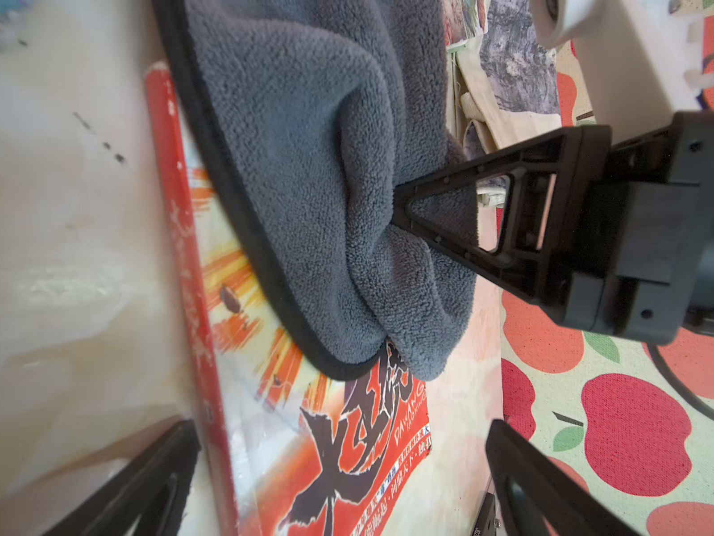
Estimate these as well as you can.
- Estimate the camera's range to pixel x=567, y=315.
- About 4.0 in
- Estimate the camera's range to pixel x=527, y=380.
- About 24.1 in
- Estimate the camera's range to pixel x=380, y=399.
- About 6.6 in
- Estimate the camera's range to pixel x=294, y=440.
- About 4.5 in
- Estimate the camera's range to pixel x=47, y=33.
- About 2.7 in
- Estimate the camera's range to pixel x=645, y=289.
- About 3.6 in
